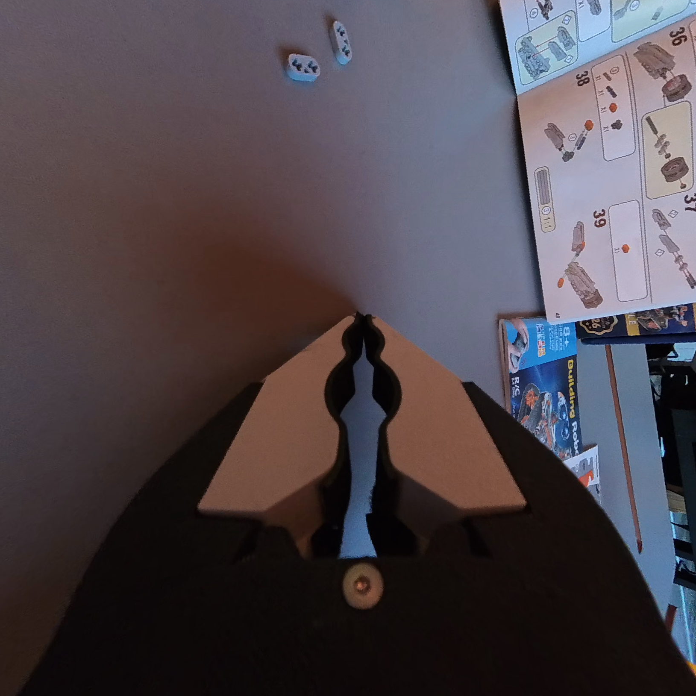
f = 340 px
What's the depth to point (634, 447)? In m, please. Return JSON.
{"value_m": 0.412}
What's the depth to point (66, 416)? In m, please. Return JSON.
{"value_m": 0.096}
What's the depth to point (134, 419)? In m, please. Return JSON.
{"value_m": 0.105}
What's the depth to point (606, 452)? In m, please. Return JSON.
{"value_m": 0.349}
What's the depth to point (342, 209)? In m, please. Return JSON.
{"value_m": 0.154}
